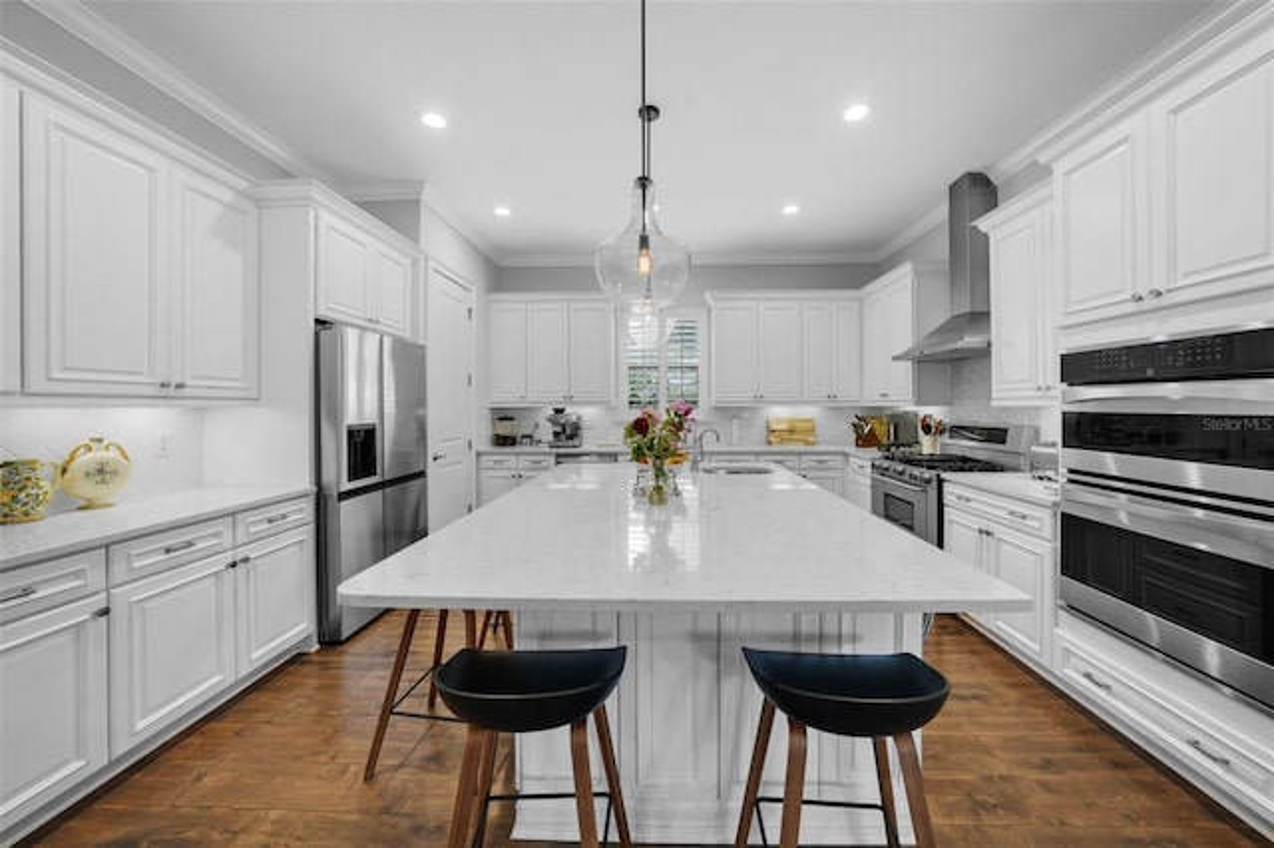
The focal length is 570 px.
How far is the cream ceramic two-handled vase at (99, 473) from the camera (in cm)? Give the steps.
Edge pixels: (58, 472), (131, 472)
Real size: about 29.8 cm
Size in pixels = 131 - 58 = 73 px
Depth = focal length * real size / size in pixels = 570 * 29.8 / 73 = 232.7 cm
